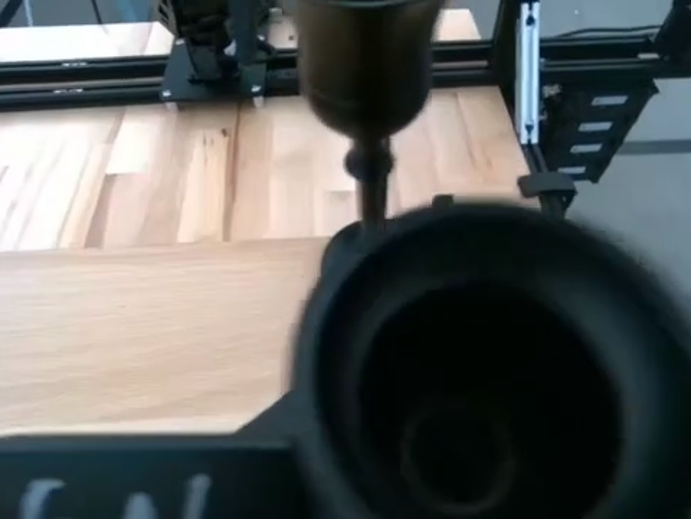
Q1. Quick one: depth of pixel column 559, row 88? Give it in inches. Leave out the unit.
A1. 23.0

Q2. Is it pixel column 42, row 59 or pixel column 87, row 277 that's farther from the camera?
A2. pixel column 42, row 59

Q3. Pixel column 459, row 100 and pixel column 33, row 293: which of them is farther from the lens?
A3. pixel column 459, row 100

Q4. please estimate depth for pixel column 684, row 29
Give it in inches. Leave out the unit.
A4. 21.1

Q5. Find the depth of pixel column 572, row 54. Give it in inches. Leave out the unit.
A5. 23.0

